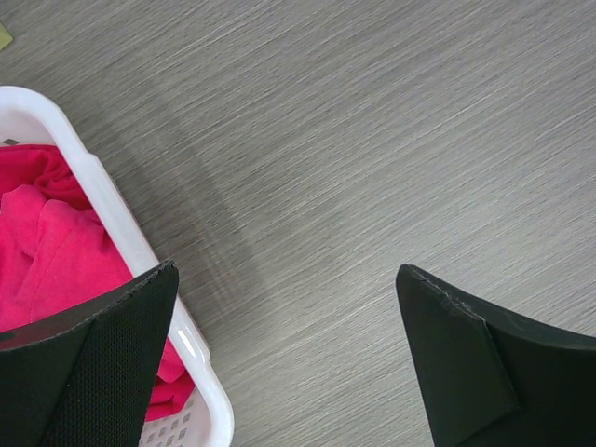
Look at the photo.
Q1. Is it the point at x=370, y=365 or the magenta t-shirt at x=47, y=251 that's closer to the camera?
Options: the magenta t-shirt at x=47, y=251 | the point at x=370, y=365
A1. the magenta t-shirt at x=47, y=251

Q2. What's the depth to the point at x=88, y=184?
Options: 32 in | 62 in | 8 in | 16 in
A2. 8 in

Q3. What's the camera depth reading for the point at x=169, y=221?
Options: 25 in | 6 in | 3 in | 13 in
A3. 13 in

Q4. From the camera, how far is the point at x=231, y=372?
Options: 27 in | 13 in | 19 in
A4. 13 in

Q5. Give me the range from the camera to the point at x=392, y=184.
Options: 12 in | 7 in | 38 in | 22 in
A5. 12 in

Q6. Taking depth into account, what's the distance between the point at x=231, y=372 and the magenta t-shirt at x=47, y=251?
Options: 7 in | 10 in | 3 in | 5 in
A6. 7 in

Q7. What depth would a depth sensor at the camera report for the point at x=386, y=305?
Options: 13 in | 20 in
A7. 13 in

